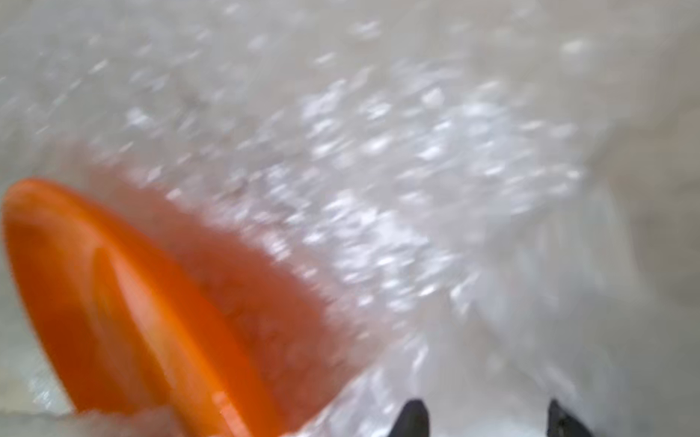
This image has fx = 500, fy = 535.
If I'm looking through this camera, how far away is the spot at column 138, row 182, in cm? 21.6 cm
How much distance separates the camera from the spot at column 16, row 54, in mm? 277 mm
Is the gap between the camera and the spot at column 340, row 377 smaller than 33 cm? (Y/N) Y
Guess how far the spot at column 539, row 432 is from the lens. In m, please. 0.109 m
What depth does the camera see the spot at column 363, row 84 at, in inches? 4.8 in
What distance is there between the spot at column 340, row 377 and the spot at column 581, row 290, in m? 0.083 m
